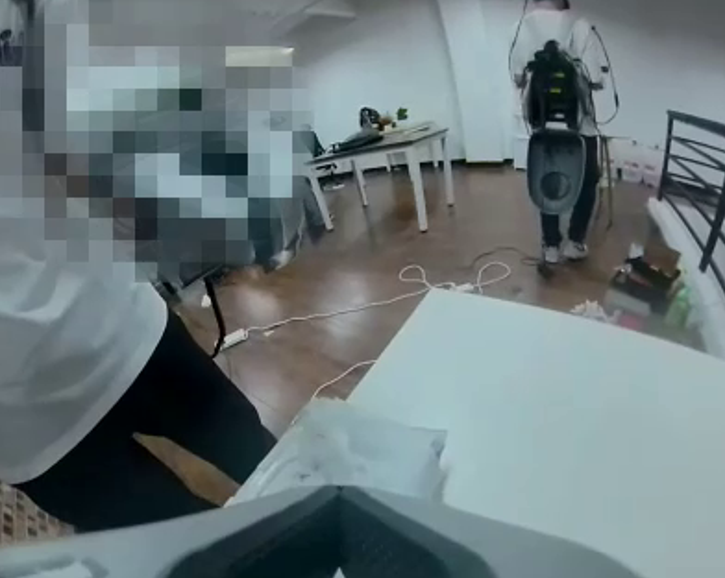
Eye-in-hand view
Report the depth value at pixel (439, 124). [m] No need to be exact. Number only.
4.1
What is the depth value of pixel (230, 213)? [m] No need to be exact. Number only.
0.1
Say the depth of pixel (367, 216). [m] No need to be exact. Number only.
3.2
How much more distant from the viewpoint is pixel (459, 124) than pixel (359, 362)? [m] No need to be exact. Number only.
2.6
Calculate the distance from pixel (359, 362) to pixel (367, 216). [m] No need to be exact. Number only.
2.1
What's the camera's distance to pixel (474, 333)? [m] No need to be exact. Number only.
0.3
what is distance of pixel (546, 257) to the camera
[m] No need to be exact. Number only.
1.7
